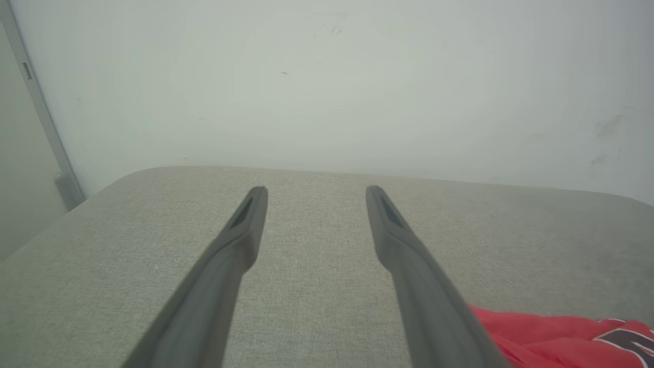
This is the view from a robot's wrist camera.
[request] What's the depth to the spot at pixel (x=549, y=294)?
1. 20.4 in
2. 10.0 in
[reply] 2
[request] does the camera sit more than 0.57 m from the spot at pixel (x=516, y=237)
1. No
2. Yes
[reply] 1
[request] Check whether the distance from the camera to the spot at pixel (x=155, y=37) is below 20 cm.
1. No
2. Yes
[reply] 1
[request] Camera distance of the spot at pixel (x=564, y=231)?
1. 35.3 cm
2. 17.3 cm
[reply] 1
